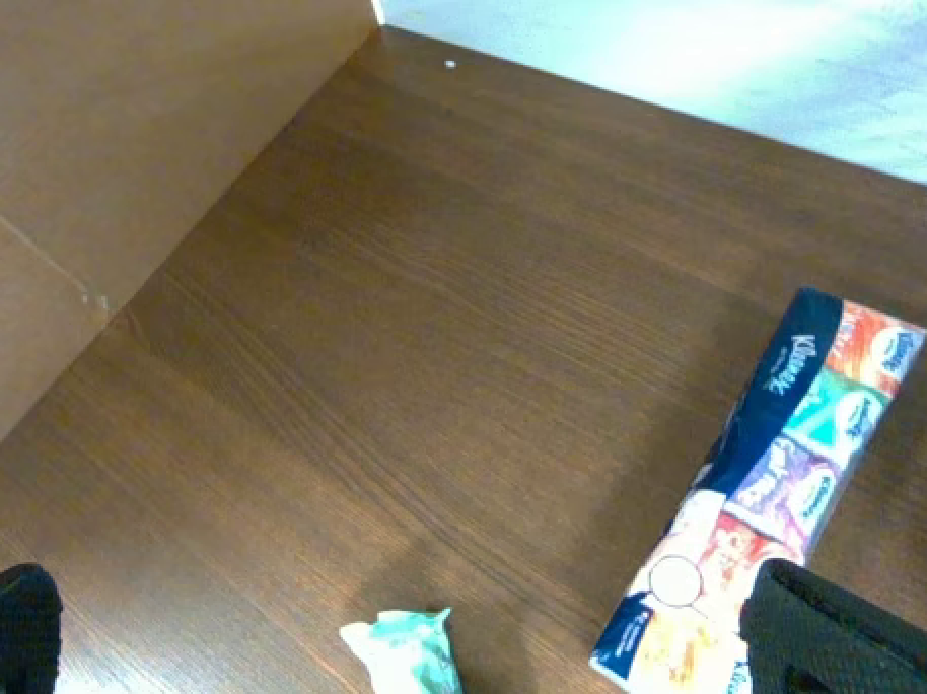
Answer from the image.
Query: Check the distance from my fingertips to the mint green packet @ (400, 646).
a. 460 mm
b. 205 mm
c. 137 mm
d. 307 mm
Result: d
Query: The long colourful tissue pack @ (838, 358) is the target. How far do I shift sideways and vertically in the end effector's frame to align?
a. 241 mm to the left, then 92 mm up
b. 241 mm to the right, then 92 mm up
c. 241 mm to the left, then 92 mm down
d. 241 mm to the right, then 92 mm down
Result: d
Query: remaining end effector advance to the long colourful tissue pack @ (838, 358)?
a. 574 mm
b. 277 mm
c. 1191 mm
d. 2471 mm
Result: b
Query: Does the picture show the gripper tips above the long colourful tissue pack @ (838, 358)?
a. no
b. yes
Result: a
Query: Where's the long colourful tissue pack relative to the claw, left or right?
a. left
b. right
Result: b
